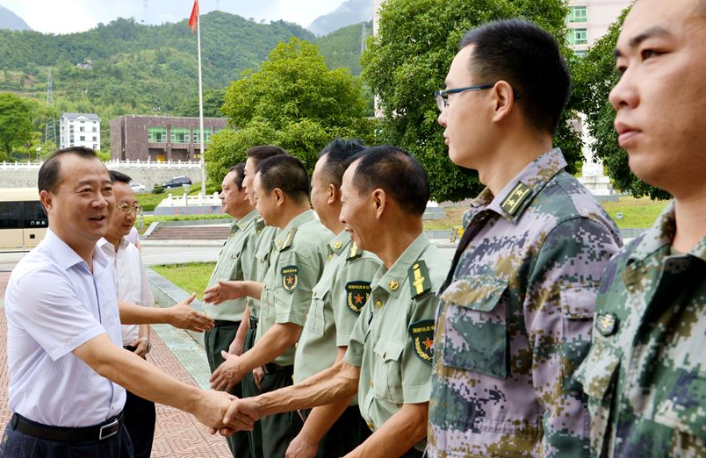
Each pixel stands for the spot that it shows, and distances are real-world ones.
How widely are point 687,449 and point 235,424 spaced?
1988mm

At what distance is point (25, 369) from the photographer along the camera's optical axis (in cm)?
263

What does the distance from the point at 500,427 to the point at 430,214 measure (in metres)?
34.0

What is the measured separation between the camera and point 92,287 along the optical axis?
9.11 feet

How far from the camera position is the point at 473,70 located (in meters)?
1.90

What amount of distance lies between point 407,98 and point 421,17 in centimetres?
251

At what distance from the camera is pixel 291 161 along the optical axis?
4.12 metres

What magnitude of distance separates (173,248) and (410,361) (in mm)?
26705

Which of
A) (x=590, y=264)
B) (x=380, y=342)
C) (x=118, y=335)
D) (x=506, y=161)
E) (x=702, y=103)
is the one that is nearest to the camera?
(x=702, y=103)

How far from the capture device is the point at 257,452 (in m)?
3.99

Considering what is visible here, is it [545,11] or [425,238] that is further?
[545,11]

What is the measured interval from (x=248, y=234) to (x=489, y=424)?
3187 mm

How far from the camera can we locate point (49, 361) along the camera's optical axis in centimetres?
259

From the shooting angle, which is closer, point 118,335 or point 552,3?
point 118,335

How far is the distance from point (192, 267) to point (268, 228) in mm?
14280

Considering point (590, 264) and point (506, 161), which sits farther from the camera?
point (506, 161)

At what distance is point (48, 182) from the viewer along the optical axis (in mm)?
2761

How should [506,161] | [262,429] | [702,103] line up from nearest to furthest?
[702,103]
[506,161]
[262,429]

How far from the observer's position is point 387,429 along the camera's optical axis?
2190 mm

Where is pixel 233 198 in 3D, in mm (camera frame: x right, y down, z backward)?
(-759, -191, -4795)

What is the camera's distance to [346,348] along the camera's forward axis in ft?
9.16

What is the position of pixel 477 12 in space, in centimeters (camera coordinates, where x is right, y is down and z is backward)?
(372, -648, -2288)

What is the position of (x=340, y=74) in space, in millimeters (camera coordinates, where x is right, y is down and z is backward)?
(-489, -5920, -29091)
